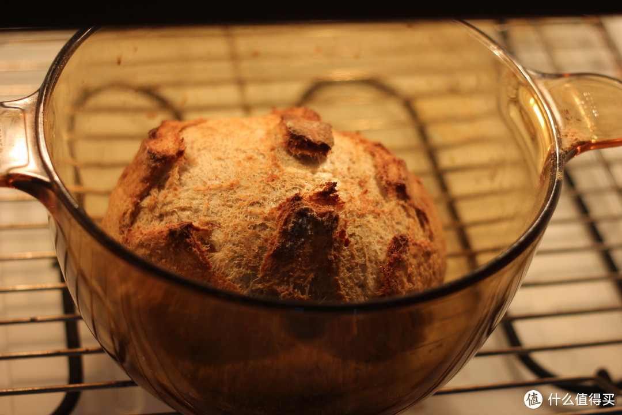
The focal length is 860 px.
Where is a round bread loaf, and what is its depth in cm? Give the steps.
Position in the image: (279, 210)
Edges: (117, 185), (443, 237)
Span in pixels = √((443 − 117)² + (237 − 185)²) = 330 px
Actual span ≈ 15.4 cm
Distance from the camera = focal length × actual span / span in pixels = 860 × 15.4 / 330 = 40.1 cm
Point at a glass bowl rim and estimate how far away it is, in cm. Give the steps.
Position in the image: (285, 303)
Edges: (53, 187), (542, 228)
Span in pixels = √((542 − 53)² + (228 − 187)²) = 491 px
Actual span ≈ 19.3 cm
Distance from the camera = focal length × actual span / span in pixels = 860 × 19.3 / 491 = 33.8 cm
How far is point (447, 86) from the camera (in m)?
0.510
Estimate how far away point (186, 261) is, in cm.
37.8
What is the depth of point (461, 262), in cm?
50.4
